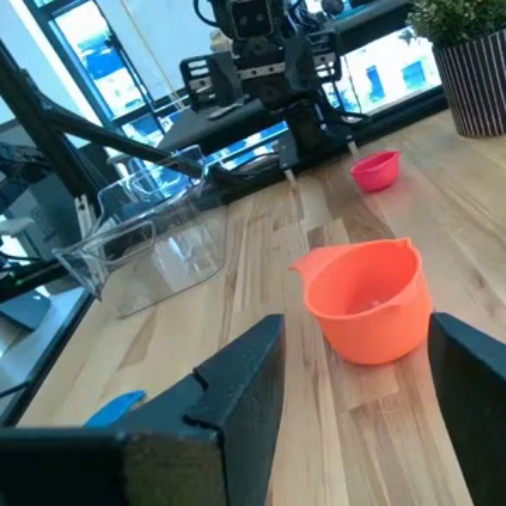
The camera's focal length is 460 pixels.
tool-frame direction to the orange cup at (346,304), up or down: down
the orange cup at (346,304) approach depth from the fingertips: 22 centimeters
